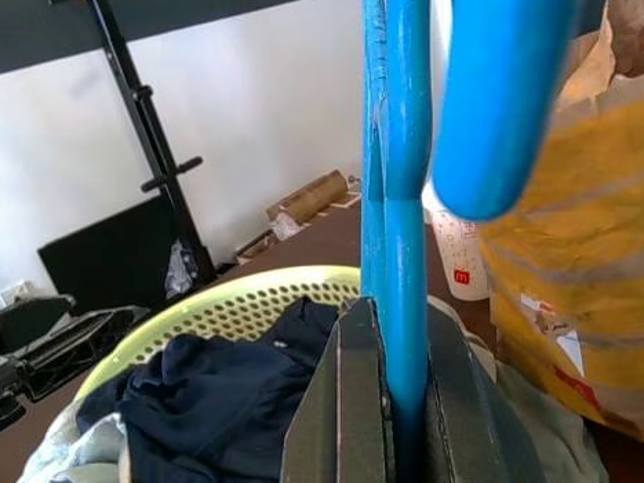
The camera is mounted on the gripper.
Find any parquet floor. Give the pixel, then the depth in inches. Parquet floor not visible.
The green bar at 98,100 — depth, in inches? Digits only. No green bar visible.
Report the depth value at the blue bar at 406,191. In inches, please. Digits only. 3.0
The spot at pixel 46,344 vs the spot at pixel 237,320: is the first one farther from the camera? No.
What's the range from the camera to the spot at pixel 593,366, in inches? Digits only. 12.8
